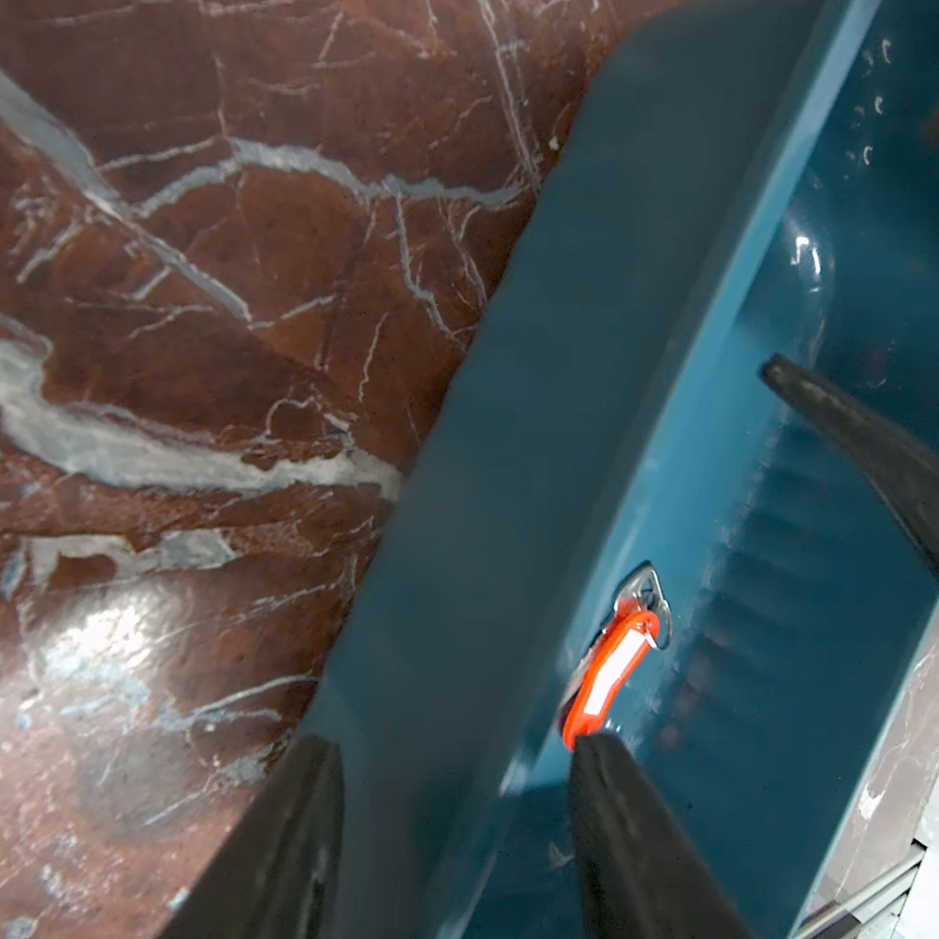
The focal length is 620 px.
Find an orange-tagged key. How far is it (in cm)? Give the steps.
Position in the image: (627, 639)
Edges: (564, 741), (648, 611)
Apparent span = √((648 − 564)² + (741 − 611)²) = 155 px
Real span ≈ 4.7 cm
Depth = focal length × real span / apparent span = 620 × 4.7 / 155 = 18.8 cm
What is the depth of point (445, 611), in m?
0.104
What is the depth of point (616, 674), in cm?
20.0
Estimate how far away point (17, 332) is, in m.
0.093
